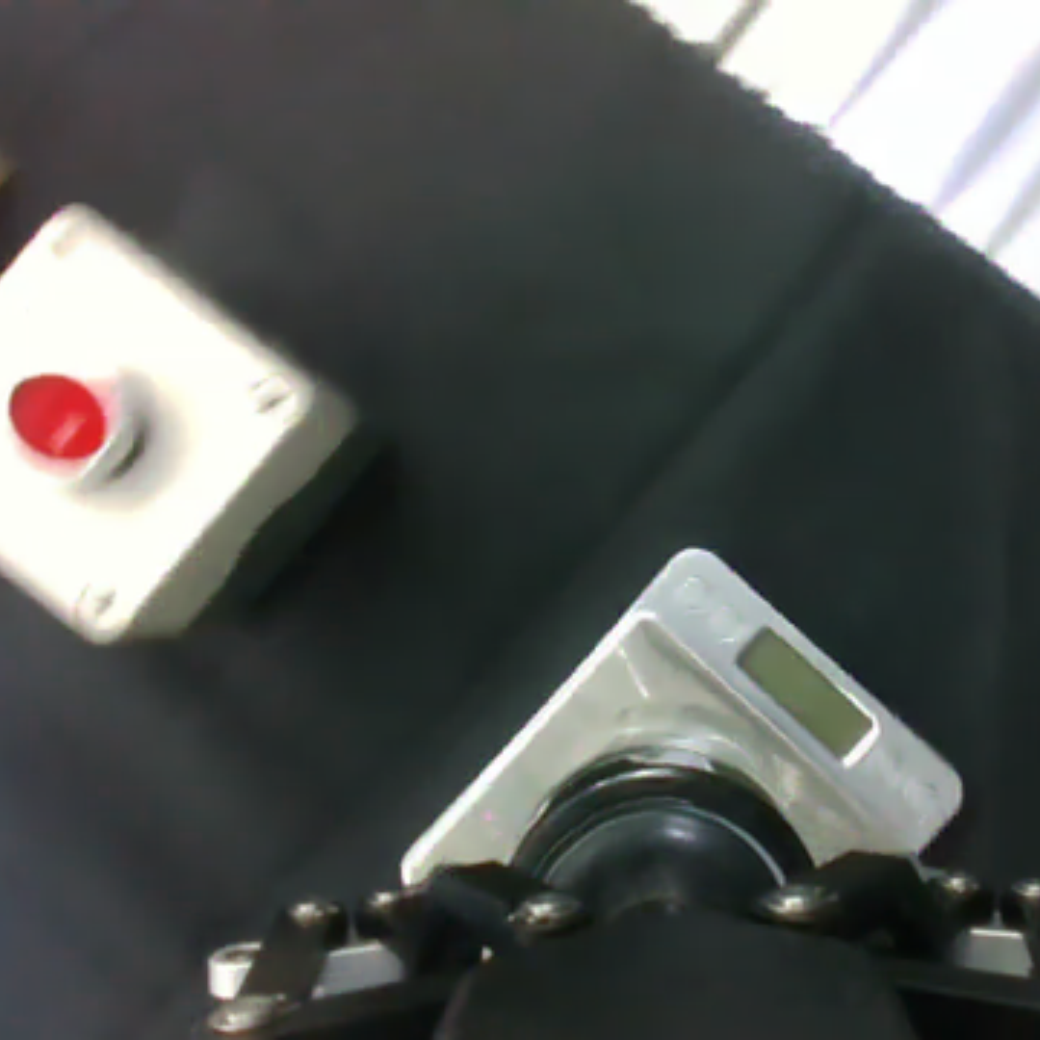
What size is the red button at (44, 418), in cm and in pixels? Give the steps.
Actual size: about 2.0 cm
Edges: (10, 418), (105, 418)
Size in the image = 105 - 10 = 95 px
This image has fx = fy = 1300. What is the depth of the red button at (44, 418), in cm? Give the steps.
Distance from the camera = focal length * actual size / size in the image = 1300 * 2.0 / 95 = 27.4 cm
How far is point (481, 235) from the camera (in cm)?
38.8
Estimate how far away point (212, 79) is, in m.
0.389
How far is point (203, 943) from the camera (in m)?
0.375
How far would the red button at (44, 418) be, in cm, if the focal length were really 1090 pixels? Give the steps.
Distance from the camera = focal length * actual size / size in the image = 1090 * 2.0 / 95 = 22.9 cm
